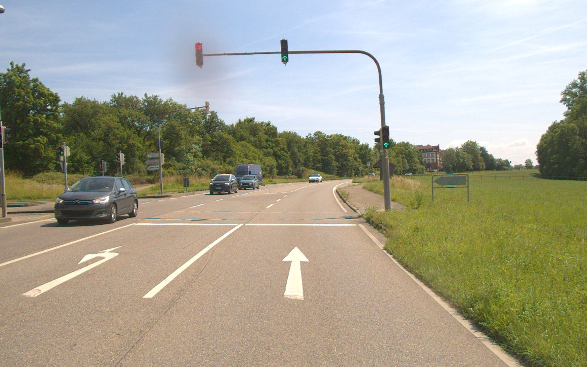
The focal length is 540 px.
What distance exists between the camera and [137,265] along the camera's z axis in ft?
30.2

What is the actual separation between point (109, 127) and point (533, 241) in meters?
63.4

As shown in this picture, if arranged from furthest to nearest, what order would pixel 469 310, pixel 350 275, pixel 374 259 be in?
pixel 374 259, pixel 350 275, pixel 469 310

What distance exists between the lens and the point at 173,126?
246 feet

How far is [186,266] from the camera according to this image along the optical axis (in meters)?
9.14

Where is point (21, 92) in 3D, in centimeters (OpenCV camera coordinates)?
(-2992, -953, 5985)

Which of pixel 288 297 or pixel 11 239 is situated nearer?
pixel 288 297

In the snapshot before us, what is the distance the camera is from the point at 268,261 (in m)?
9.68

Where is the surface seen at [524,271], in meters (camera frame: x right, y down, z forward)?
(3.09, 1.12, 7.23)

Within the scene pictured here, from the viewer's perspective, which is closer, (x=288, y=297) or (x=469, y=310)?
(x=469, y=310)

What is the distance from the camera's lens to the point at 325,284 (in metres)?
7.69

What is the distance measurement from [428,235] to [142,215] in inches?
522

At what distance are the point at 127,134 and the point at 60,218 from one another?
5109 cm

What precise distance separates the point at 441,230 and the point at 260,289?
5.65 metres

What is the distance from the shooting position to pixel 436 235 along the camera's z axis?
11.0 m

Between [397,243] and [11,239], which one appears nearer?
[397,243]

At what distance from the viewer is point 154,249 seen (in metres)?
11.1

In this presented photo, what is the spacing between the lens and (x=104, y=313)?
6.03 metres

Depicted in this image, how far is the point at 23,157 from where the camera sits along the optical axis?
60184 mm

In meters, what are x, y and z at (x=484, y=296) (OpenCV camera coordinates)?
(2.10, 1.18, 5.92)

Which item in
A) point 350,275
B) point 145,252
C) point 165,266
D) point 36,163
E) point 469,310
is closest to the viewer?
point 469,310

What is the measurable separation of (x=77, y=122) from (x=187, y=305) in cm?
6720

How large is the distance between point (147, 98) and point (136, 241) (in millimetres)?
67256
